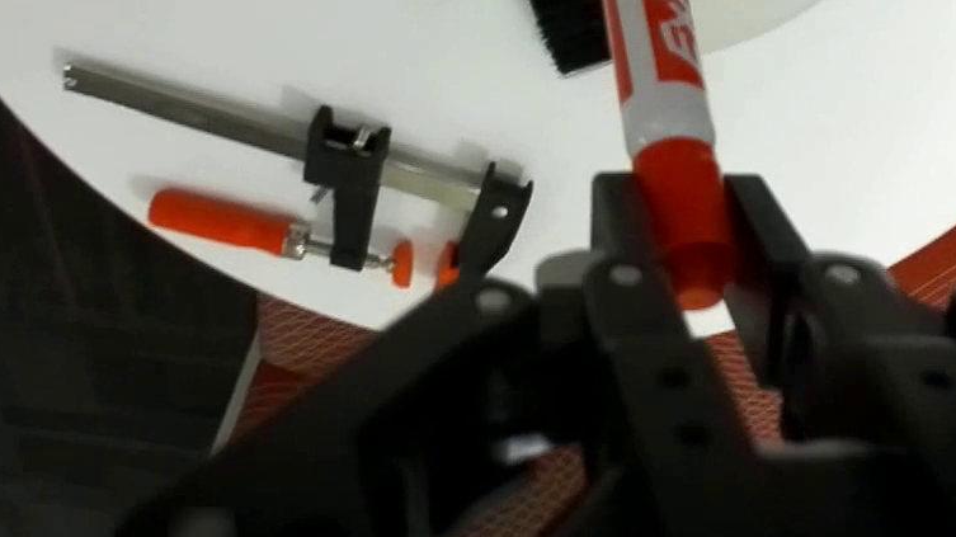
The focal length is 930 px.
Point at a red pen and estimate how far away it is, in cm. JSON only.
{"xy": [644, 8], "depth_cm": 18.6}
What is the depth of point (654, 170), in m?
0.16
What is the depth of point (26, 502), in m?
2.14
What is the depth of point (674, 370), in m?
0.10
